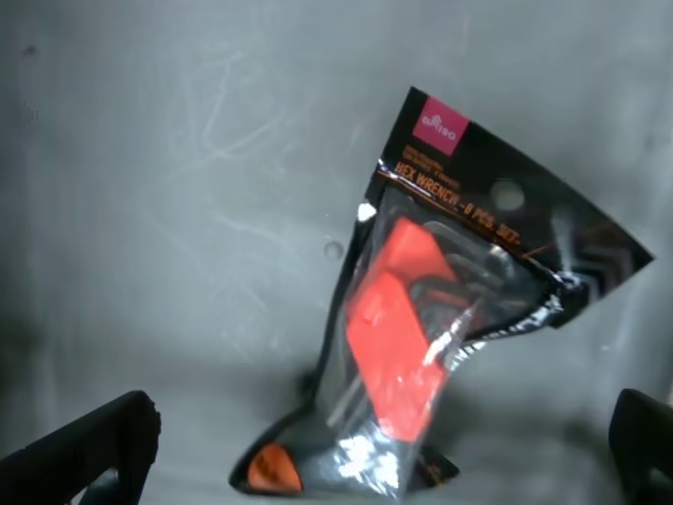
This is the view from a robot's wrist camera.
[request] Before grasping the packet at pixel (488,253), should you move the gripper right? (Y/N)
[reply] Y.
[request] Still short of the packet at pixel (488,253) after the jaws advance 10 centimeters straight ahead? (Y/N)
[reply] N.
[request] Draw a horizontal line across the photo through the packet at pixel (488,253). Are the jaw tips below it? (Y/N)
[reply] Y.
